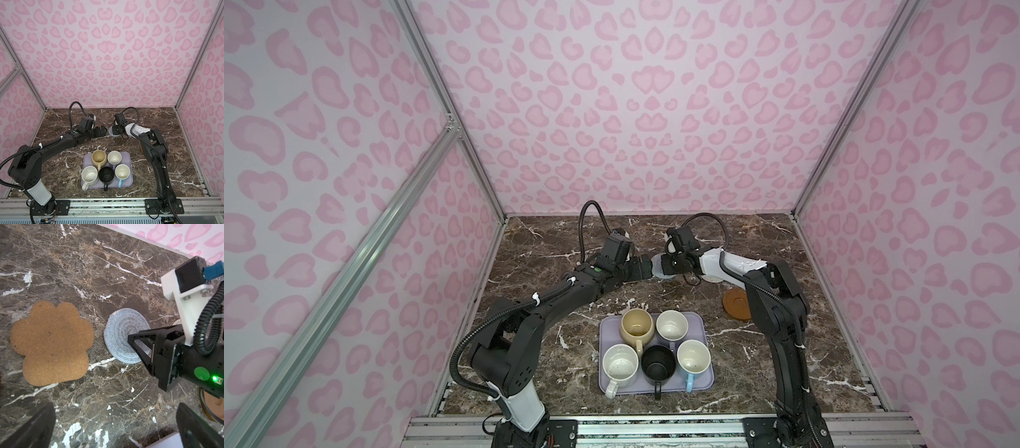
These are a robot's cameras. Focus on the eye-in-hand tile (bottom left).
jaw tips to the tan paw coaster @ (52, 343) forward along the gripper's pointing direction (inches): 4.2
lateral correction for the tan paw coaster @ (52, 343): left
